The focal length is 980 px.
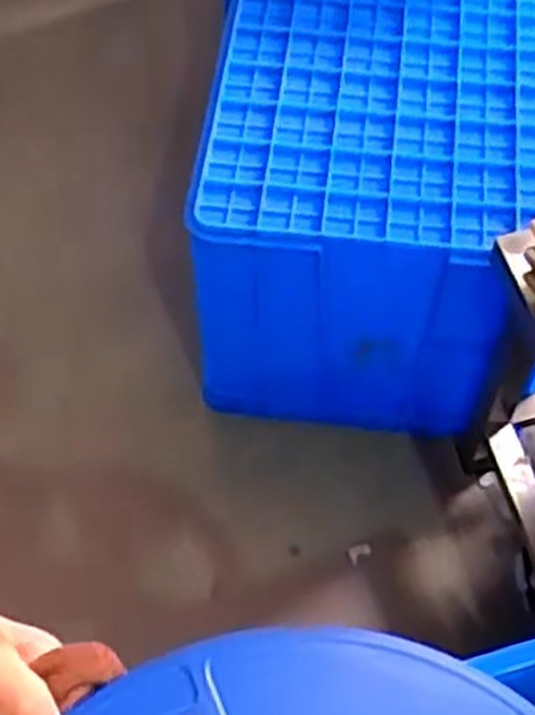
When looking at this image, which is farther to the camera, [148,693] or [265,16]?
[265,16]

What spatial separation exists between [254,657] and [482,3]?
1116 mm

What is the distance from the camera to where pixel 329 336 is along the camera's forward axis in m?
1.293

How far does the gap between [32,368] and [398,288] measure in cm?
68.8

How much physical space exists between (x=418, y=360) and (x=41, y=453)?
618 mm

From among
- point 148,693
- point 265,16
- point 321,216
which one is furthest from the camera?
point 265,16

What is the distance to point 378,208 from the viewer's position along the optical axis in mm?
1143

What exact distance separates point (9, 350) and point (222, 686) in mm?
1238

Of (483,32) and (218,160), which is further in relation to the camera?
(483,32)

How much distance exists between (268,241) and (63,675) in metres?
0.788

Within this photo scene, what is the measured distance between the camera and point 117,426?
1.545 m

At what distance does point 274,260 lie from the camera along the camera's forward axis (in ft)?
3.829

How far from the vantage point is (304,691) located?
419mm

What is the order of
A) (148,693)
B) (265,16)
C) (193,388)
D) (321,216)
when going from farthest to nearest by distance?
(193,388), (265,16), (321,216), (148,693)

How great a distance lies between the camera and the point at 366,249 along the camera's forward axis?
44.57 inches

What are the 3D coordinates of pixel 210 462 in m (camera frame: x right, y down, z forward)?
(-0.086, 0.160, 1.476)

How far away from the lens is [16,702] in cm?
37.7

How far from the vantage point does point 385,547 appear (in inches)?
50.37

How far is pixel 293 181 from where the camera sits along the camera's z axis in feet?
3.795

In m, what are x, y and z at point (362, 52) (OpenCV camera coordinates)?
(0.120, -0.383, 1.269)

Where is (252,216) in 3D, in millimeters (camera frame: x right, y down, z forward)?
(-17, -159, 1129)

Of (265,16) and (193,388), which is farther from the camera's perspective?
(193,388)
